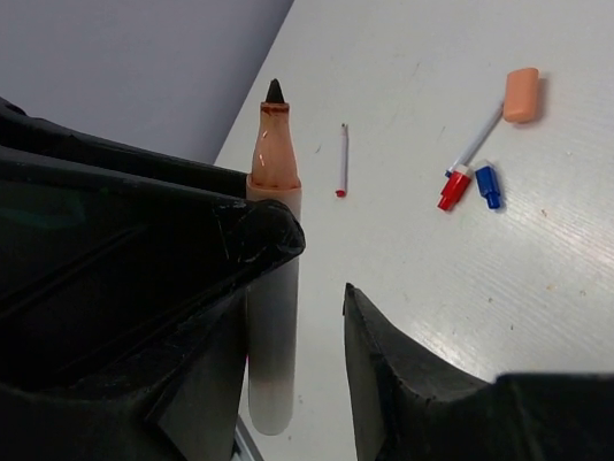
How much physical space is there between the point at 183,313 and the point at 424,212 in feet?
1.087

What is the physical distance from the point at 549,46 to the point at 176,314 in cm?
37.7

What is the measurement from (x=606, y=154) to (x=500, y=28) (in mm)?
158

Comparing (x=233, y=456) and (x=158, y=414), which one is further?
(x=233, y=456)

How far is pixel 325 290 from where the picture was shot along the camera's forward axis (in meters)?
0.475

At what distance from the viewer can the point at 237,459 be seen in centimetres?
50.3

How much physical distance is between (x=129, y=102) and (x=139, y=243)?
63.5 centimetres

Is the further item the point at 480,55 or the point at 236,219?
the point at 480,55

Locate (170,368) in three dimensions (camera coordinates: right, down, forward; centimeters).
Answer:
(-2.4, 2.5, 8.0)

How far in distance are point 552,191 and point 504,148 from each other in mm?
56

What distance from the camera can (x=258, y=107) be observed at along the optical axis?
2.198 ft

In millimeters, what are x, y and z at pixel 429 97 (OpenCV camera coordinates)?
(118, -129, 437)

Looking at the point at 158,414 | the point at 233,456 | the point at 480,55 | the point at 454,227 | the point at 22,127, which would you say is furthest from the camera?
the point at 233,456

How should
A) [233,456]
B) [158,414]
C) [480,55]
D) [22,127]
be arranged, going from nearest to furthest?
1. [158,414]
2. [22,127]
3. [480,55]
4. [233,456]

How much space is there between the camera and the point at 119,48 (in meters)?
0.628

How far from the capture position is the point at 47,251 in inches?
3.80

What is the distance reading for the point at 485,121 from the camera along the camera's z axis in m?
0.383

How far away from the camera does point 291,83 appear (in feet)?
2.034

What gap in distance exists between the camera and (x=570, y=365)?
0.956 feet

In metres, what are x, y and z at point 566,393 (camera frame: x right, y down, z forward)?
(0.019, 0.012, 0.032)

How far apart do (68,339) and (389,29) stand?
1.618 ft

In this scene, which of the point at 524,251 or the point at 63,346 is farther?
the point at 524,251

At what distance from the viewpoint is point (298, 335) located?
48.8cm
